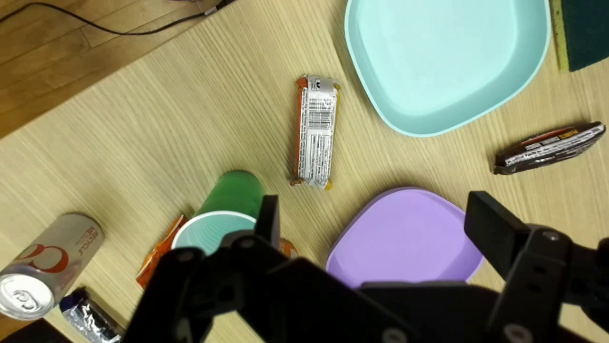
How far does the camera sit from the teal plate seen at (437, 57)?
0.367m

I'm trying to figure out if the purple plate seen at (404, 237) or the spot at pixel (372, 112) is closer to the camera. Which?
the spot at pixel (372, 112)

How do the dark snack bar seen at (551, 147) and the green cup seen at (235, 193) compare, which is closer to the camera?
the green cup

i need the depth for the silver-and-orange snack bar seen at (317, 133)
0.363m

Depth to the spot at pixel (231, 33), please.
0.341m

